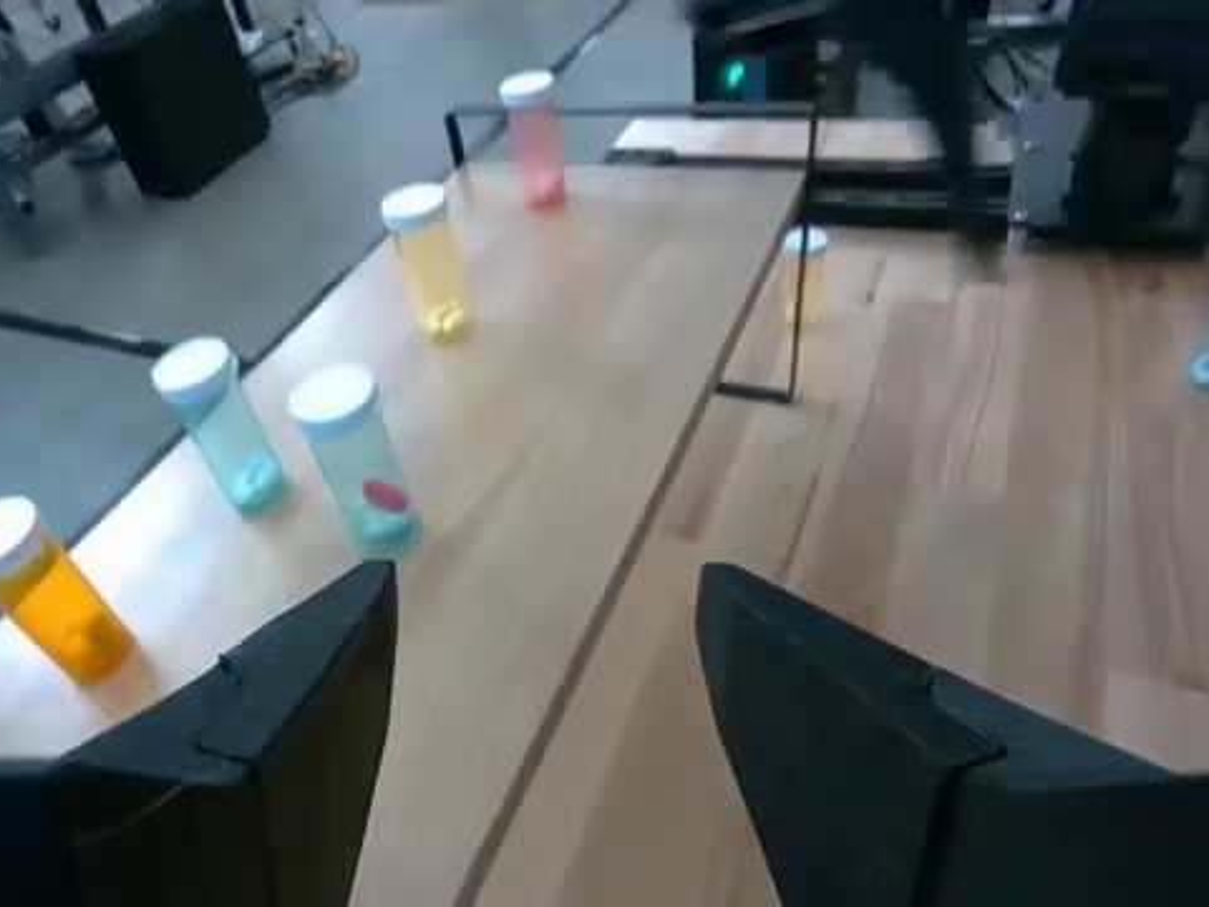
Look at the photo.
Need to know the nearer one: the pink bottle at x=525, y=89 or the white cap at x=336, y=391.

The white cap

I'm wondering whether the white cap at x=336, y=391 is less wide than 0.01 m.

Nope

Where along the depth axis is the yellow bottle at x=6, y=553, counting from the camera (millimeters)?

Around 218 mm

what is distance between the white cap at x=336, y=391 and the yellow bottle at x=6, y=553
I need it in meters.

Around 0.099 m

